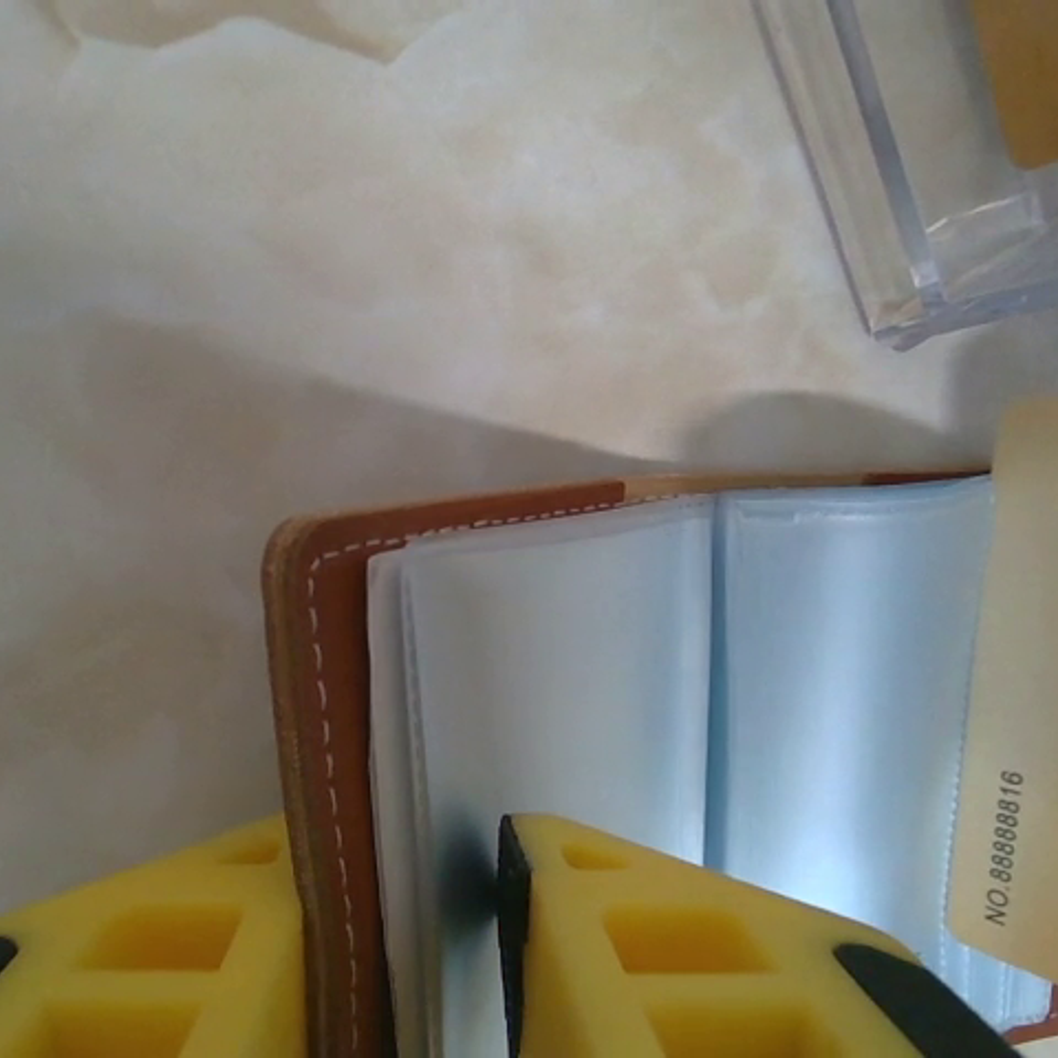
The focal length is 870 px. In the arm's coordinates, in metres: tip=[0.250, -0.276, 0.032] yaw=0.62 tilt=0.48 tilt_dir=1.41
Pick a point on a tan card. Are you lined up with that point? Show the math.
Tan card: at (1045, 821)
Where the gripper would land: (425, 852)
Gap right in the picture ≈ 0.088 m
Gap up in the picture ≈ -0.008 m (as if seen from straight overhead; perspective puts the point's pixel above the landing spot)
Picture right, in the arm's axes = (cos(yaw), sin(yaw)) = (cos(0.62), sin(0.62)) = (0.814, 0.581)
Picture up, in the arm's axes = (-sin(yaw), cos(yaw)) = (-0.581, 0.814)
Move = gap right * picture right + gap up * picture up = 0.088 * (0.814, 0.581) + (-0.008) * (-0.581, 0.814) = (0.076, 0.045) m
Target = tip + move = (0.250, -0.276) + (0.076, 0.045) = (0.326, -0.231) m
Length of the move = sqrt(0.076^2 + 0.045^2) = 0.088 m
Lined up (within 0.02 m)? 0.088 >= 0.02, so no
